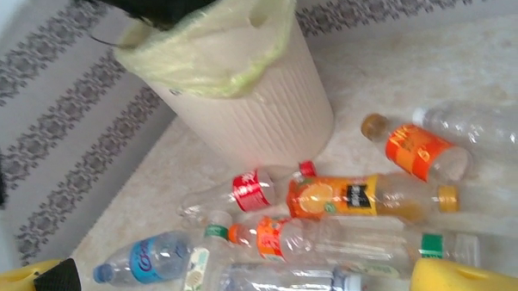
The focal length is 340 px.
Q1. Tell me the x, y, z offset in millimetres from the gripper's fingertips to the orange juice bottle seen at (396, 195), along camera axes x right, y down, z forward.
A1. 177, 20, 298

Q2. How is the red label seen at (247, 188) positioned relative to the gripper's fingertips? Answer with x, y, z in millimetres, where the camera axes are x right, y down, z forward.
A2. 6, 28, 422

